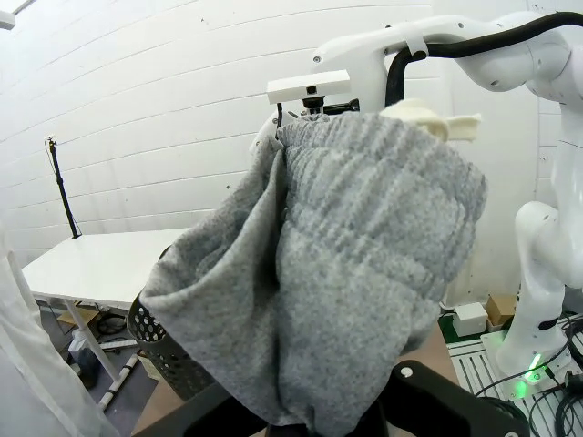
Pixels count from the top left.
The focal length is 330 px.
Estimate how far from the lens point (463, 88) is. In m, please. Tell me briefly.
Close to 1.4 m.

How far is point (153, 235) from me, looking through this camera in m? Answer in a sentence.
That's 1.4 m.

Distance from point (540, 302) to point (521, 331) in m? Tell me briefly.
Close to 0.1 m.

